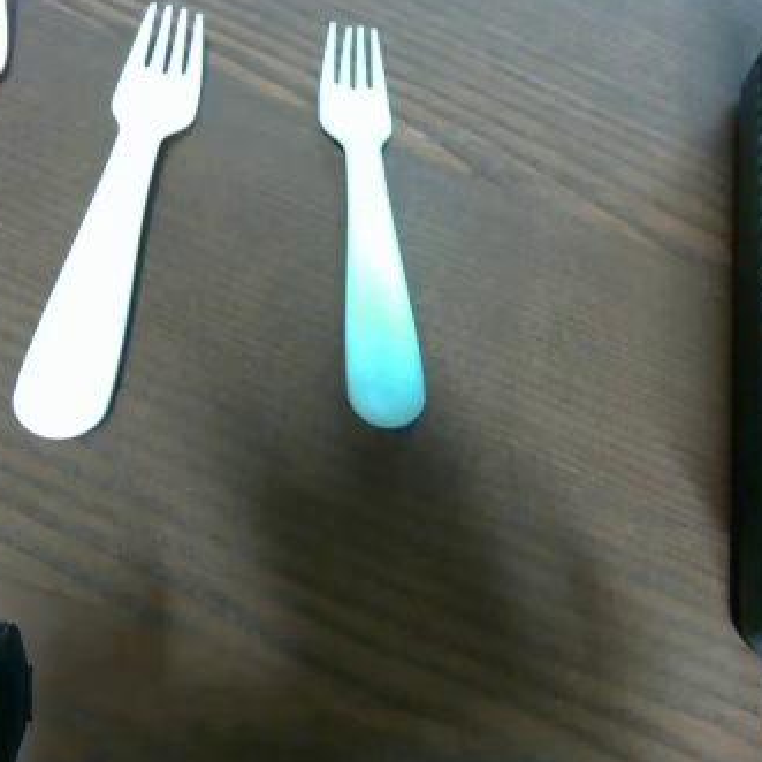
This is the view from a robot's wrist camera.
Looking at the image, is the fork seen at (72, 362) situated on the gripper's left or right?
Left
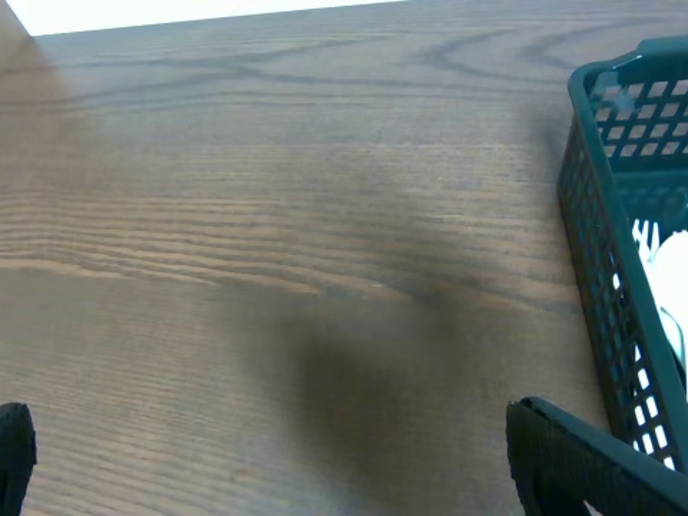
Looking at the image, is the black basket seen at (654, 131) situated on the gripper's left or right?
Right
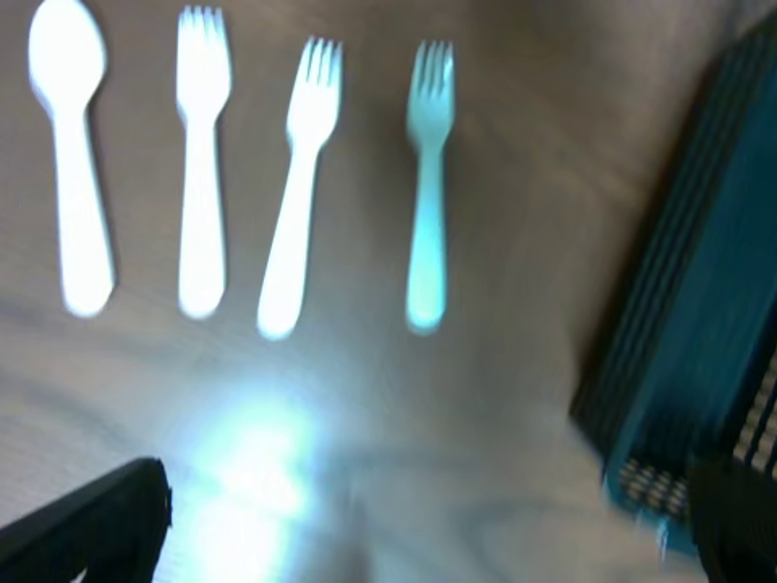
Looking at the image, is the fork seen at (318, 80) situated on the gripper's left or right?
Left
